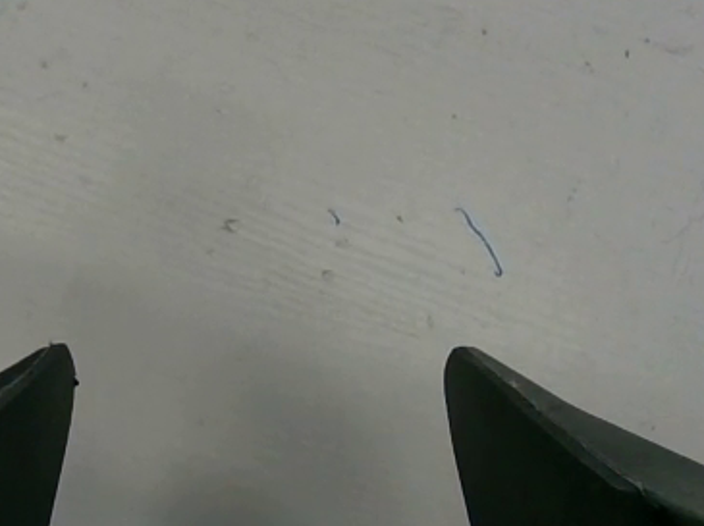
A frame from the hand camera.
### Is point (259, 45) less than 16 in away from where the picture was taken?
yes

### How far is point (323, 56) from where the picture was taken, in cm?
roughly 23.5 cm

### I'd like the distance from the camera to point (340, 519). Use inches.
roughly 8.4 in

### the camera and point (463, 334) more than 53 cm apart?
no

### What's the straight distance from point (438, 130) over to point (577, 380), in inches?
roughly 3.4 in

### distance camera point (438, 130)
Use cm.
roughly 23.7 cm

